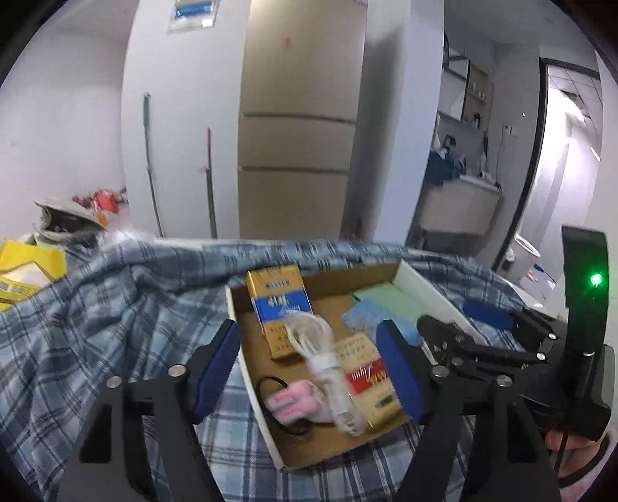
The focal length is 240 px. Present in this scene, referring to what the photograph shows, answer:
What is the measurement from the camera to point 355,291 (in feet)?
1.025

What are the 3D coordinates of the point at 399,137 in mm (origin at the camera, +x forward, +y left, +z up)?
(1049, -472, 641)

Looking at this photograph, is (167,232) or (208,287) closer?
(208,287)

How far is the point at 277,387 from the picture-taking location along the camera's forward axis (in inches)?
7.37

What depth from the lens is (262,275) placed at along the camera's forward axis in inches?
9.11

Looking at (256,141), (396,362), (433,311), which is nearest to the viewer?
(396,362)

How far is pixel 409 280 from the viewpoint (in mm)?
308

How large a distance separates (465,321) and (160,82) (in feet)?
5.936

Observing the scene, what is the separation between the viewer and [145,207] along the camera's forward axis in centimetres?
140.8

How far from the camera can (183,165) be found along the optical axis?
131.9cm

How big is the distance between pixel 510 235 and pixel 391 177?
127.1 centimetres

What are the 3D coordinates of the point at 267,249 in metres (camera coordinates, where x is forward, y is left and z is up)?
(0.372, 0.066, 0.017)

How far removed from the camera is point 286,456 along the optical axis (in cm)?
13.3

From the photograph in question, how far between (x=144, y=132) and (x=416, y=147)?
1.694m

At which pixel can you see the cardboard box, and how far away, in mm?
(425, 286), 284 mm

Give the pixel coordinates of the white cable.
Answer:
(325, 371)

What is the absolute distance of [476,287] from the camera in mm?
321

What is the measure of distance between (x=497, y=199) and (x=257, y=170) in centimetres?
168.0

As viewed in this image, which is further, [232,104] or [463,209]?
[463,209]
